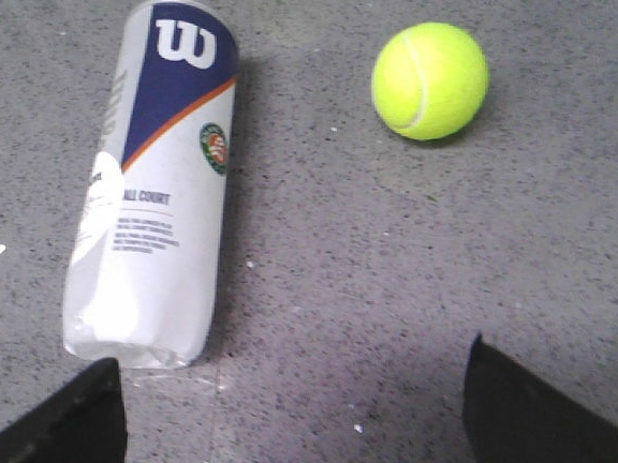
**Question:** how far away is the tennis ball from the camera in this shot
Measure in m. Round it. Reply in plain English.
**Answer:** The range from the camera to the tennis ball is 0.29 meters.

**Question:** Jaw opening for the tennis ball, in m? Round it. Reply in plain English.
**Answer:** The width across the tennis ball works out to 0.07 meters.

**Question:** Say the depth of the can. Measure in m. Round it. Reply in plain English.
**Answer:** From the lens, the can is about 0.25 meters away.

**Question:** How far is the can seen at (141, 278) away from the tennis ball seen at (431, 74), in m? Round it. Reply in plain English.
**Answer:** In the real scene, the can seen at (141, 278) and the tennis ball seen at (431, 74) are separated by 0.19 meters, point to point.

